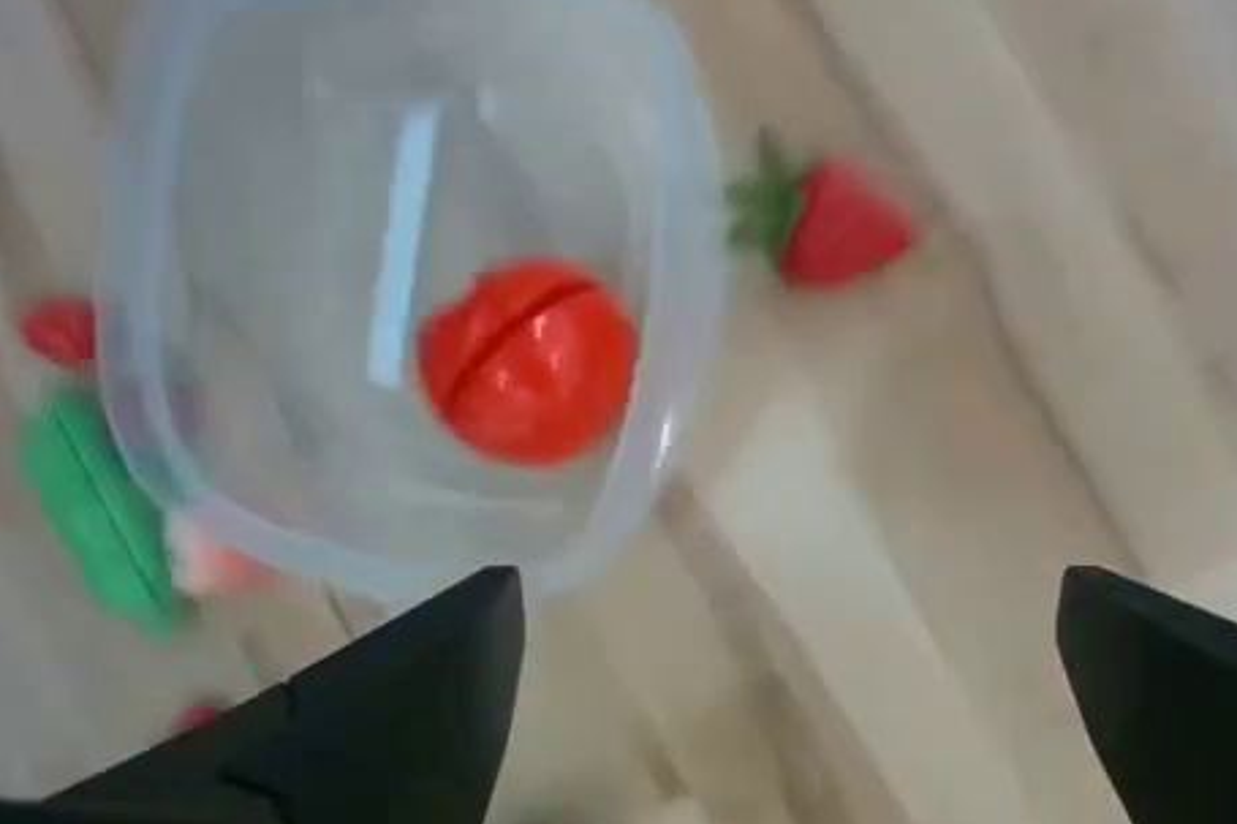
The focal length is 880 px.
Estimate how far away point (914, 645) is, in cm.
24.4
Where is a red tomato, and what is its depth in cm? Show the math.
Location: (528, 352)
Opposite edges: (455, 429), (614, 296)
Size in pixels = sqrt((614 - 455)^2 + (429 - 296)^2) = 207 px
Real size: about 5.2 cm
Depth = focal length * real size / size in pixels = 880 * 5.2 / 207 = 22.1 cm
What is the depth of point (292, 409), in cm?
28.7
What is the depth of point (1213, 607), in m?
0.22
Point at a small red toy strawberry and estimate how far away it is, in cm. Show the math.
Location: (819, 221)
Opposite edges: (743, 180), (887, 263)
Size in pixels = sqrt((887 - 743)^2 + (263 - 180)^2) = 166 px
Real size: about 4.7 cm
Depth = focal length * real size / size in pixels = 880 * 4.7 / 166 = 24.9 cm
